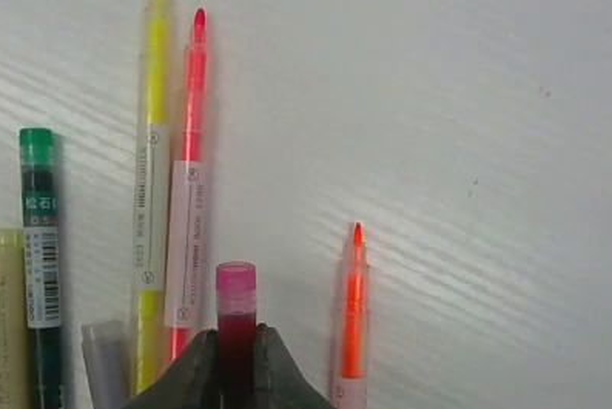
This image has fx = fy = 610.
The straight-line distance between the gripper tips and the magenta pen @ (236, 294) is 1.6 centimeters.
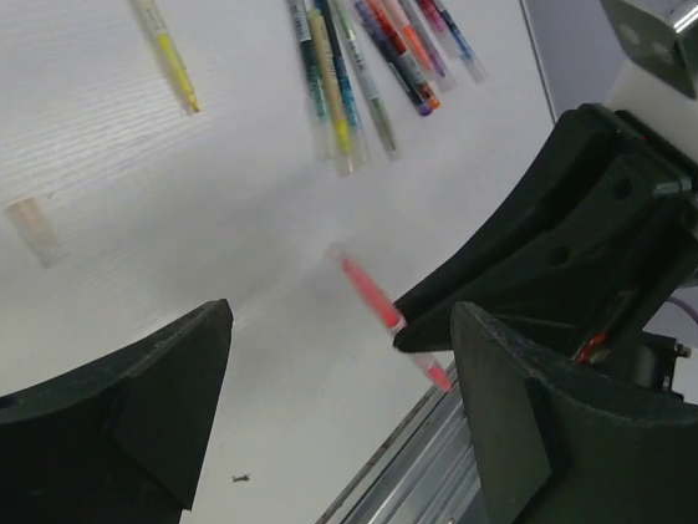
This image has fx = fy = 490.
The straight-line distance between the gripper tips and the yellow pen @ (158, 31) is 21.6 centimeters.
